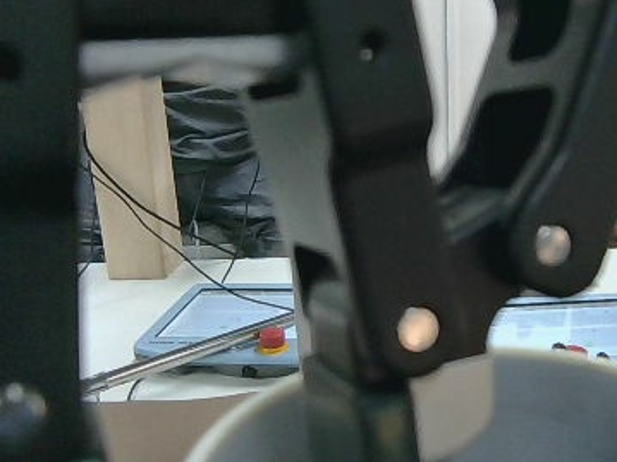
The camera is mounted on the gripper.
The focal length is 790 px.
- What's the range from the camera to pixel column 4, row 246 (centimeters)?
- 8.8 cm.
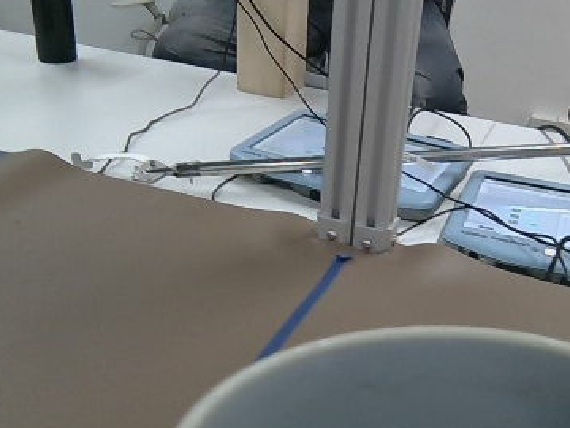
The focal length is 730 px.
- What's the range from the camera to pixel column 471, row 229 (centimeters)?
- 83.2 cm.
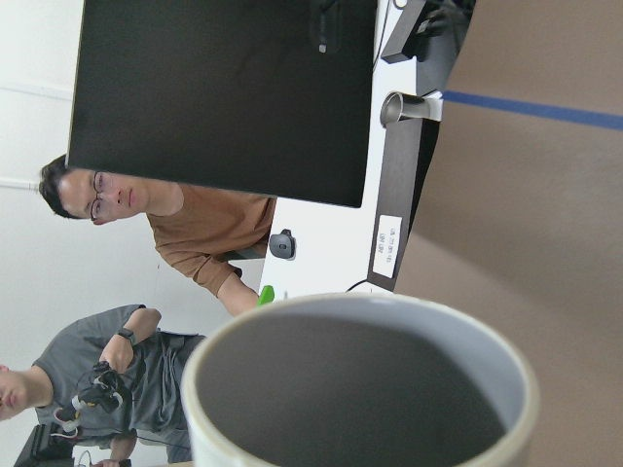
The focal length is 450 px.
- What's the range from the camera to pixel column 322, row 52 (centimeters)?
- 51.2 cm.
